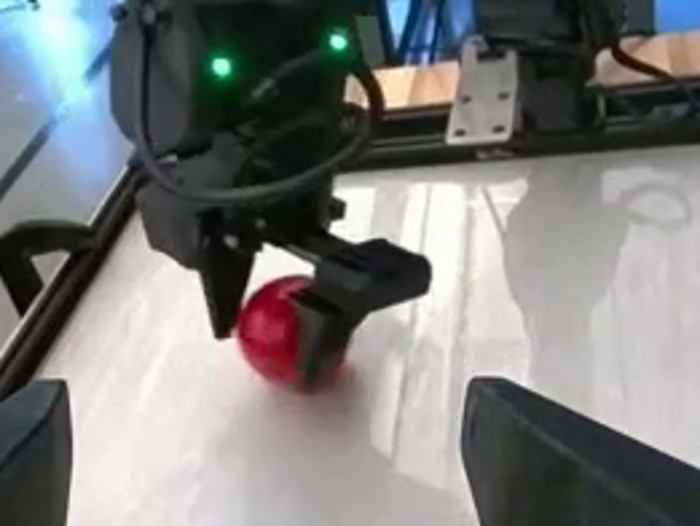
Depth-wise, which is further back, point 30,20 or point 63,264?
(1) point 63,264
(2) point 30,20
2

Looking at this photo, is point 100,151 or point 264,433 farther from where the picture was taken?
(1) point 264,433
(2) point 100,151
2

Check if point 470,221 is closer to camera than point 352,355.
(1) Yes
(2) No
2

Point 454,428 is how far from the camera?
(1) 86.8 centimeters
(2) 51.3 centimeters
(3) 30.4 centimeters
2

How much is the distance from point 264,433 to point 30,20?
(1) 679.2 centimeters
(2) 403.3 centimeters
2

